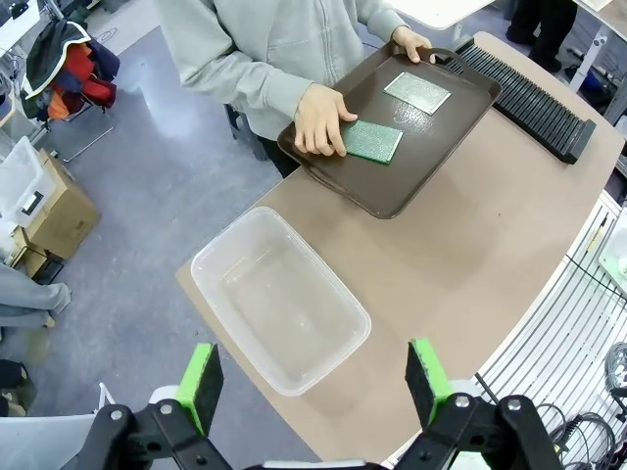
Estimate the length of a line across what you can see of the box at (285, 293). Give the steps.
True size ≈ 21.5 cm
Opposite edges: (232, 339), (324, 261)
Size in the image = √((324 − 232)² + (339 − 261)²) = 121 px
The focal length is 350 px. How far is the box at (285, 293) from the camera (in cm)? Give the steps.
Depth = focal length × true size ÷ size in the image = 350 × 21.5 ÷ 121 = 62.2 cm
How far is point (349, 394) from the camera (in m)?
0.630
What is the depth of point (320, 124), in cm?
58.8
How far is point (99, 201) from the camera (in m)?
1.944
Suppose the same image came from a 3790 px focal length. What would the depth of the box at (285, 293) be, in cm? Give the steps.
Depth = focal length × true size ÷ size in the image = 3790 × 21.5 ÷ 121 = 673.4 cm
